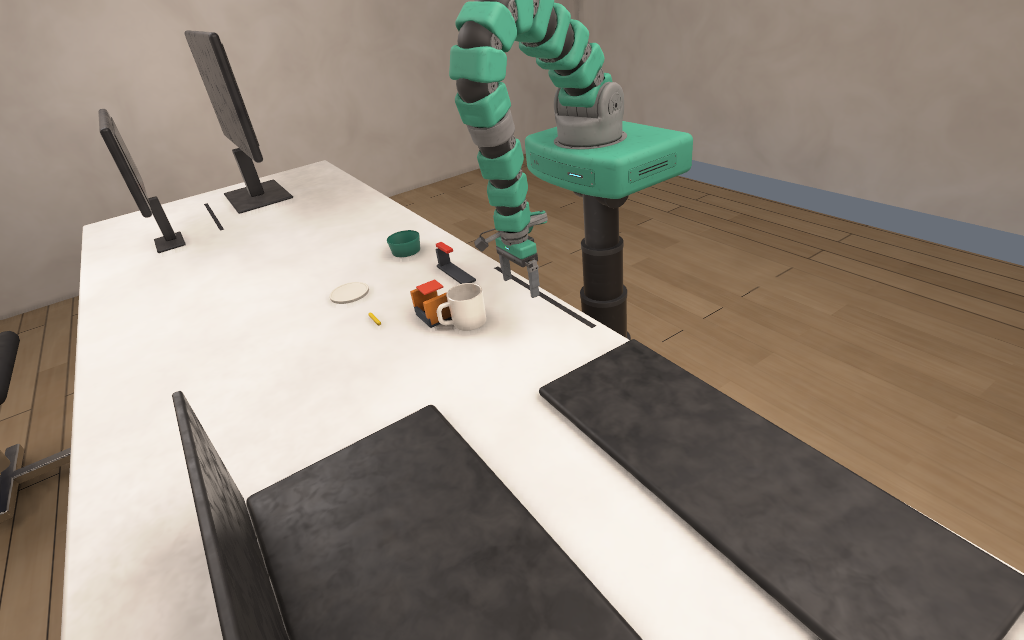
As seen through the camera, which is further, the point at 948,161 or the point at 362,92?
the point at 362,92

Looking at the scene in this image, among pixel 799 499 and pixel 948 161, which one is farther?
pixel 948 161

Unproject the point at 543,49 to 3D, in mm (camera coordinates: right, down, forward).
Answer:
(66, -565, 1144)

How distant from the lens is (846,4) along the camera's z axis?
10.382 ft

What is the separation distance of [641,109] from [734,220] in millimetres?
1780

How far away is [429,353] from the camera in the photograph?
4.318 ft

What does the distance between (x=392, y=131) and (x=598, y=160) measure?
139.11 inches

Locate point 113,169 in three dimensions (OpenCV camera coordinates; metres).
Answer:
(-2.542, -0.960, 3.498)

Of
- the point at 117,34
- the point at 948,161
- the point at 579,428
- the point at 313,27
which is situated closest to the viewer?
the point at 579,428

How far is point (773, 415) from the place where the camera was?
2036 mm

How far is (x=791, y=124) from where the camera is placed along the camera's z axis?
12.157 ft

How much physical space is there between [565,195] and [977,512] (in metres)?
3.117

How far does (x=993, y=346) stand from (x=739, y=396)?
1.073 meters

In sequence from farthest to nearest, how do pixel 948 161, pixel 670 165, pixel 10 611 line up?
1. pixel 948 161
2. pixel 10 611
3. pixel 670 165

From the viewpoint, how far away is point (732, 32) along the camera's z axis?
379.8cm

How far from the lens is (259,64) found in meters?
3.715

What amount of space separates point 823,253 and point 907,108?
3.314ft

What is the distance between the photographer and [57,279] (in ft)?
11.687

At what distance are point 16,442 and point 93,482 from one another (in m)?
1.928

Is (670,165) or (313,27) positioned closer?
(670,165)

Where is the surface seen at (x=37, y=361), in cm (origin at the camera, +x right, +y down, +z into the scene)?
(-259.2, 22.7, 299.5)

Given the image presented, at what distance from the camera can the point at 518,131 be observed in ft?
16.604

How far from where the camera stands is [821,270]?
9.333 feet
